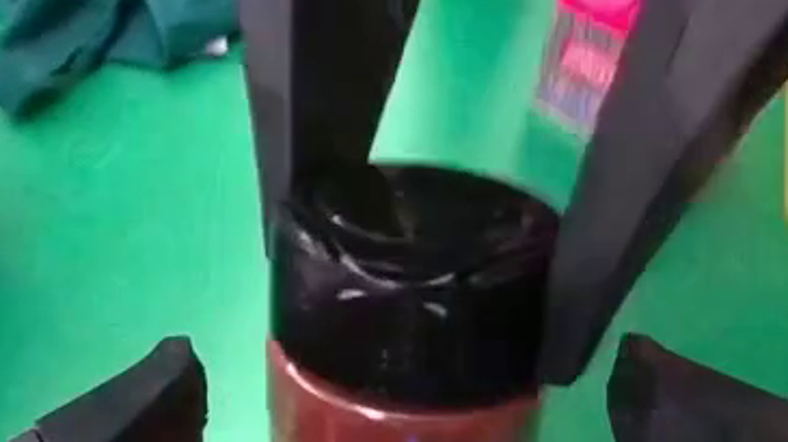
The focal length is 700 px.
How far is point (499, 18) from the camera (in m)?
0.482
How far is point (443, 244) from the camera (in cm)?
9.1
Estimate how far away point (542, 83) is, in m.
0.415
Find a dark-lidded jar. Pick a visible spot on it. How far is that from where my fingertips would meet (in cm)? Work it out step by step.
Where the fingertips would meet: at (406, 374), depth: about 11.0 cm
Dark-lidded jar: at (413, 244), depth: about 9.1 cm
Ahead = object depth - fingertip depth = 9.1 - 11.0 = -1.9 cm
Right of the fingertips: about -0.1 cm
Down from the fingertips: about -2.0 cm
Total distance = sqrt(ahead^2 + right^2 + down^2) = sqrt((-1.9)^2 + (-0.1)^2 + (-2.0)^2) = 2.8 cm
